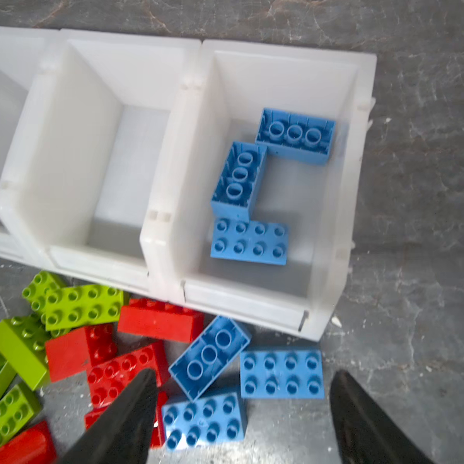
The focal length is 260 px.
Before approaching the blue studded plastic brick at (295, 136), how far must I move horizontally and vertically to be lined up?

Right 0.045 metres; up 0.055 metres

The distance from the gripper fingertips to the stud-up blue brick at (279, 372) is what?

0.121 metres

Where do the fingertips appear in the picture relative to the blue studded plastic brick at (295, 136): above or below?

Below

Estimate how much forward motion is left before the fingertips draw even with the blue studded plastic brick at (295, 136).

0.176 metres

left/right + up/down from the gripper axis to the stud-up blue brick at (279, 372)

Right 0.027 metres; down 0.094 metres

